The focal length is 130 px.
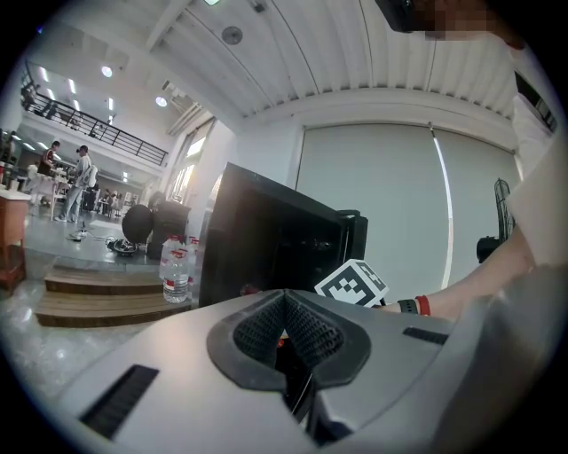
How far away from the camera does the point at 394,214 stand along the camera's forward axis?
1.21 m

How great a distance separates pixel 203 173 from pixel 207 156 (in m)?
0.48

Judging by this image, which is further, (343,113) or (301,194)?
(343,113)

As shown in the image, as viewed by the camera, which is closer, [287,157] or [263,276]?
[263,276]

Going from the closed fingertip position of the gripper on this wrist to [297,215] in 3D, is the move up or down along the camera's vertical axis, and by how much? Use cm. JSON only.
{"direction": "up", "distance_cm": 8.4}

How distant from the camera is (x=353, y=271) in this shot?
0.16 metres

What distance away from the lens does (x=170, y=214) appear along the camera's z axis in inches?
67.82

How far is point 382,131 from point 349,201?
46.18 inches

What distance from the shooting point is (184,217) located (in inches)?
75.49

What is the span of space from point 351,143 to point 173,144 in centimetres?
780.4

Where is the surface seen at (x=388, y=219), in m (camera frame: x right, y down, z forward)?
(1.135, -0.077, 1.241)

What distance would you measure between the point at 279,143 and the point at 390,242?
190.4cm

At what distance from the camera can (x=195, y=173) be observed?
2.76m

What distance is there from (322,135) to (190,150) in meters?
5.31

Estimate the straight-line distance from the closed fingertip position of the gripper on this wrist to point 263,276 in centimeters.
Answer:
53.2

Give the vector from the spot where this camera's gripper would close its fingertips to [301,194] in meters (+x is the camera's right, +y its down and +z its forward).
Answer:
(0.034, -0.130, 0.204)

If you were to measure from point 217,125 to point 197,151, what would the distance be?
166.4 centimetres

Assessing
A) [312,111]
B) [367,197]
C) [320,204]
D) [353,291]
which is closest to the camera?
[353,291]

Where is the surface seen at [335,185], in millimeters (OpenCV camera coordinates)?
(633, -503, 1556)

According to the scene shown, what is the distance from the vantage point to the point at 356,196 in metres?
1.43

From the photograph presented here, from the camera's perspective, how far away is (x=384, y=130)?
1.34m

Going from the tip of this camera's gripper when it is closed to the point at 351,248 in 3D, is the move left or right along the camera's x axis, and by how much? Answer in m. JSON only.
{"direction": "right", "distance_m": 0.199}

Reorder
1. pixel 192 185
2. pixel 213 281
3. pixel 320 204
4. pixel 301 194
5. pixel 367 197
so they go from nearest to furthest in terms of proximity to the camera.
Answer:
1. pixel 213 281
2. pixel 301 194
3. pixel 320 204
4. pixel 367 197
5. pixel 192 185

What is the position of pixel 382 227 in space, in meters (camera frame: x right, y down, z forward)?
(1.063, 0.010, 1.261)

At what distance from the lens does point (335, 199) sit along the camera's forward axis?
5.011 feet

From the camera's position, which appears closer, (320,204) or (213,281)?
(213,281)

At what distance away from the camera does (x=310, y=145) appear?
1.80 meters
